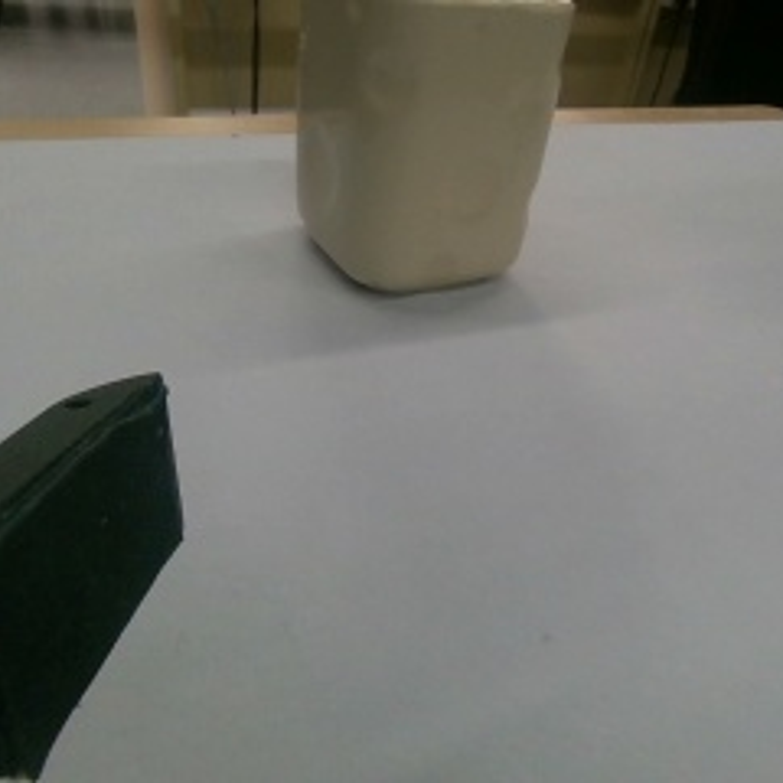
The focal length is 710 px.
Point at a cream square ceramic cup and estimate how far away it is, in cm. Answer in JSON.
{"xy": [432, 138], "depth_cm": 24.0}
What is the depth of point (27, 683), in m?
0.063
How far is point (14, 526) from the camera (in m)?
0.062
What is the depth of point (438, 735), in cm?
14.9
